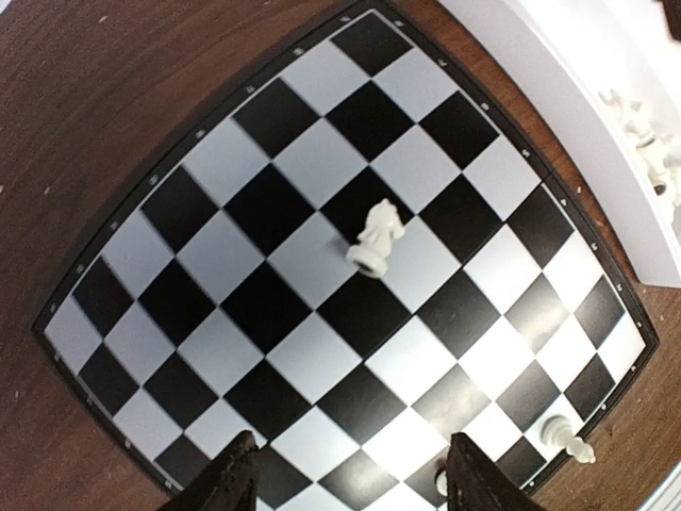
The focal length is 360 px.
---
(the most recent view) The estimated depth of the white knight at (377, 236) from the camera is 6 in.
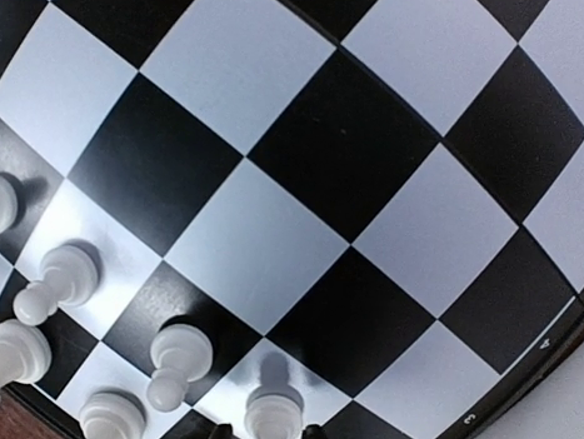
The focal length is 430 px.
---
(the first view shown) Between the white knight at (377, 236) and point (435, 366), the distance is 3 in.
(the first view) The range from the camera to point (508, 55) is 7 in.
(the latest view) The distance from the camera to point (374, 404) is 4 in.
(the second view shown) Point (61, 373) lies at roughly 4 in from the camera.
